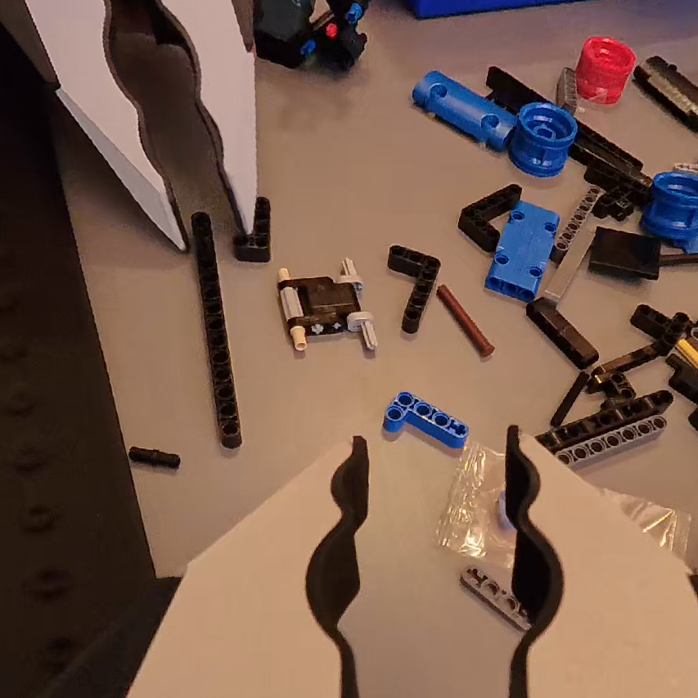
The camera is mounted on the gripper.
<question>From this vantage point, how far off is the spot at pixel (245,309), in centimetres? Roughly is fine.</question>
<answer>about 29 centimetres</answer>
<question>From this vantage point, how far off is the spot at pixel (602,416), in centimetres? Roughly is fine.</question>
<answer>about 26 centimetres</answer>
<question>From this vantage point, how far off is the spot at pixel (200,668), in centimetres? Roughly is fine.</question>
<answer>about 7 centimetres</answer>
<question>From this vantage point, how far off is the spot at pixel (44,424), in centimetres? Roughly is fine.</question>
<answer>about 22 centimetres</answer>
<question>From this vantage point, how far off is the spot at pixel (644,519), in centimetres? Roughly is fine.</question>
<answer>about 23 centimetres</answer>
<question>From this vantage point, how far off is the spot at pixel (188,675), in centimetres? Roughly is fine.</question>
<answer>about 7 centimetres</answer>
